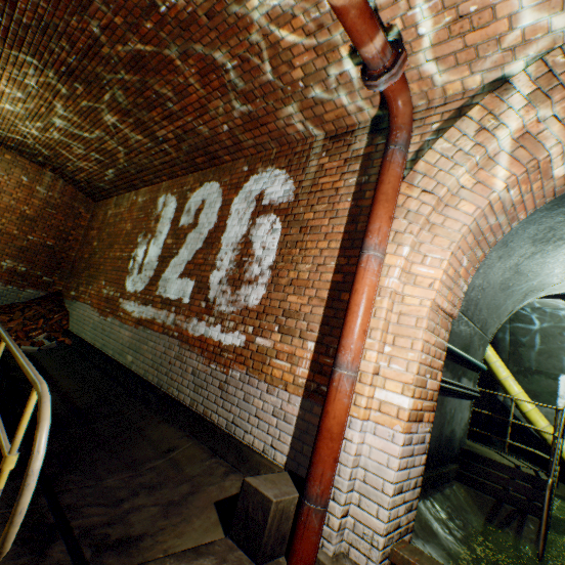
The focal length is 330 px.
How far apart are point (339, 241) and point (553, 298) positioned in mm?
7494

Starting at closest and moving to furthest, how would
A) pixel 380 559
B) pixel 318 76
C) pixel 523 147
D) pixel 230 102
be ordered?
pixel 380 559
pixel 523 147
pixel 318 76
pixel 230 102

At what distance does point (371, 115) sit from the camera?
3663 millimetres

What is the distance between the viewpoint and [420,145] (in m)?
3.19

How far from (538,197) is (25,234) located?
1128 centimetres

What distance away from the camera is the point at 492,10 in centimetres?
249

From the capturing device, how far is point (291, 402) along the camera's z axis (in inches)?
127

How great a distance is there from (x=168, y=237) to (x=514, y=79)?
5.36m

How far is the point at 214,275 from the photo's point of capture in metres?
4.77

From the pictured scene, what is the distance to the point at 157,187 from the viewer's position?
728cm

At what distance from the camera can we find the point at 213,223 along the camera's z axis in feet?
17.2

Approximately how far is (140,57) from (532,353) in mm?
12060

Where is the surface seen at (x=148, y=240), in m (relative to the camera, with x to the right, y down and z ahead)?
(-2.75, -0.87, 6.70)

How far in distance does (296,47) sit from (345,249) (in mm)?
2082

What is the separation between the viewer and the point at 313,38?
10.4ft

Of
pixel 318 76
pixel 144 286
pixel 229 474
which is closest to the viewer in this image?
pixel 229 474

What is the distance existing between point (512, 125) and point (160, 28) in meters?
3.67

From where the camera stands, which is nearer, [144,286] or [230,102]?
[230,102]

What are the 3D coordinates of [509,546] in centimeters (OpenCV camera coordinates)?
(317, 369, 459)

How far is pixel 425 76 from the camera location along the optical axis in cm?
309

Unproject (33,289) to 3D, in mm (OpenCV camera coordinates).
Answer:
(-7151, 199, 9274)

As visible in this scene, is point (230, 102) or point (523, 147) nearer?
point (523, 147)
